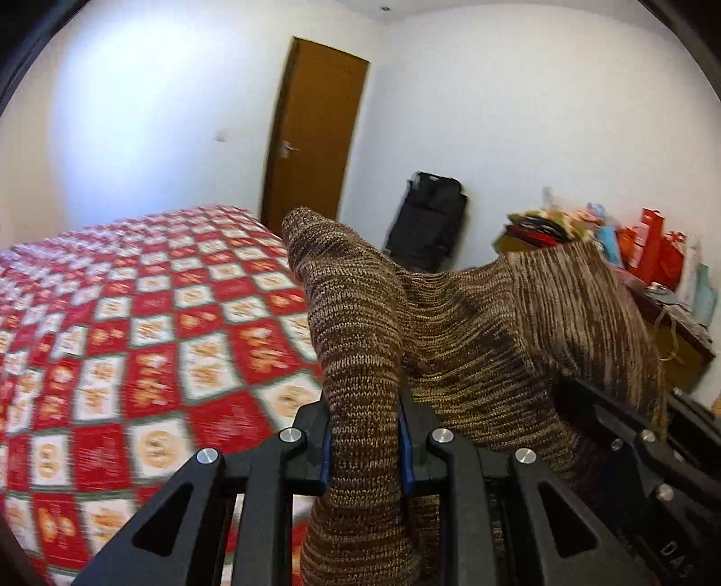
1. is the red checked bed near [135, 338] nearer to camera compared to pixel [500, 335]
Nope
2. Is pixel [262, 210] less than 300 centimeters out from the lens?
Yep
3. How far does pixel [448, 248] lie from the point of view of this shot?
186.2 centimeters
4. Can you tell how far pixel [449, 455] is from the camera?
6.0 centimeters
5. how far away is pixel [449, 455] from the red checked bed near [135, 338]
52.0 centimeters
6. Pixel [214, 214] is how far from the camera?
106.4 centimeters
